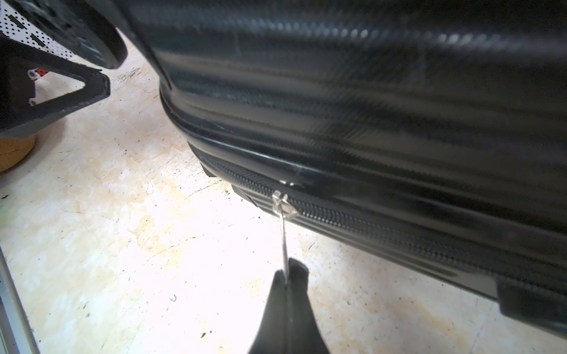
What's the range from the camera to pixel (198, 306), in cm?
18.9 cm
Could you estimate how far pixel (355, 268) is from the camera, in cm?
18.5 cm
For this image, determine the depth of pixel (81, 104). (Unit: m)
0.166 m
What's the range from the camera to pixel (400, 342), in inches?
6.2 in
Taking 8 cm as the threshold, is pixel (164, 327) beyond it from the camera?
yes
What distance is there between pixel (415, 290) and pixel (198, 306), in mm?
197 mm
